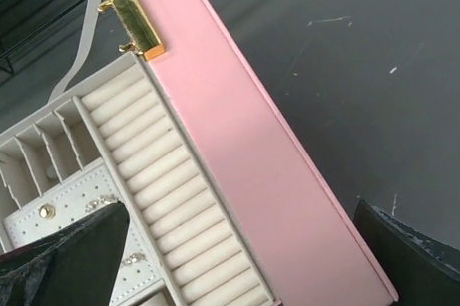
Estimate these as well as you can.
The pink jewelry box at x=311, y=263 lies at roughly 11.0 centimeters from the camera.
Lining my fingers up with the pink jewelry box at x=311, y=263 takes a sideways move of 2.1 centimeters right.
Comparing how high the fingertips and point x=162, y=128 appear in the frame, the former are lower.
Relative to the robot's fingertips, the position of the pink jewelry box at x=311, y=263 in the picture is lower.
